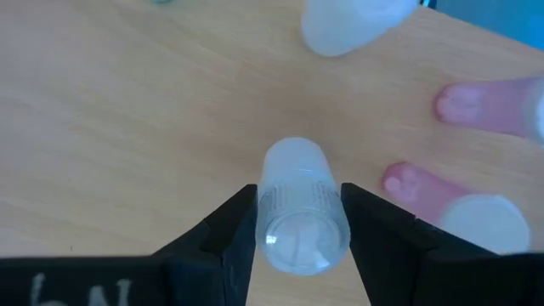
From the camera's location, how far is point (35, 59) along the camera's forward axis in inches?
5.55

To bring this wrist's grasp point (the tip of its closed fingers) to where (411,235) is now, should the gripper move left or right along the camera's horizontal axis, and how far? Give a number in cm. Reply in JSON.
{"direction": "right", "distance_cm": 2.4}

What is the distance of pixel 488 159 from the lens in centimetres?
15.5

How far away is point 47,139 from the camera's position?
0.149 meters

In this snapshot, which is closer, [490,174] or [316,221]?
[316,221]

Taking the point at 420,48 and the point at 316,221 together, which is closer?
the point at 316,221

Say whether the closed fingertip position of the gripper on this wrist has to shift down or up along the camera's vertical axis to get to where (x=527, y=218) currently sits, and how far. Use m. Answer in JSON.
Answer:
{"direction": "down", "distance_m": 0.022}

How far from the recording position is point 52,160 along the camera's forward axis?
0.497ft

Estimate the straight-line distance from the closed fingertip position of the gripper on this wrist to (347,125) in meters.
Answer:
0.061

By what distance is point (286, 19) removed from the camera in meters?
0.139

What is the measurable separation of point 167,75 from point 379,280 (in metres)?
0.132

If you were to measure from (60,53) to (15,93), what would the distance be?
0.109 feet

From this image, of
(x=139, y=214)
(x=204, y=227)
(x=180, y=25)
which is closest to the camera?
(x=204, y=227)

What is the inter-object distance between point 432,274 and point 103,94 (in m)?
0.161

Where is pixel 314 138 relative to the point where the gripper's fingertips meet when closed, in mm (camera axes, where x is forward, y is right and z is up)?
(42, 13, 26)

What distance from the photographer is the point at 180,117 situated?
148 millimetres

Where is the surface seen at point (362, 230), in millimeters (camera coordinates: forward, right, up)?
(86, 29, -25)

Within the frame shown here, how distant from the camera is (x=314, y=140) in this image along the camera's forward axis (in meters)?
0.152

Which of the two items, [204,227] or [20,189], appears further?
[20,189]

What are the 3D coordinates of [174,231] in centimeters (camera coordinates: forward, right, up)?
(16.1, -5.6, -4.7)

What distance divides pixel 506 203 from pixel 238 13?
0.138 meters

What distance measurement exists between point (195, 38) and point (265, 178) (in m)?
0.082

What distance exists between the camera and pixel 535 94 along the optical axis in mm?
91

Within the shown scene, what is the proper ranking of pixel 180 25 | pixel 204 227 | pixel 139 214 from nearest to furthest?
pixel 204 227 < pixel 180 25 < pixel 139 214

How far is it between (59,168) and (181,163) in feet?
0.224

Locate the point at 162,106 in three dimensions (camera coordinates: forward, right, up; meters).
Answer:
(0.147, -0.058, 0.024)

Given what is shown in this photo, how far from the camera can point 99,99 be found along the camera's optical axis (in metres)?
0.145
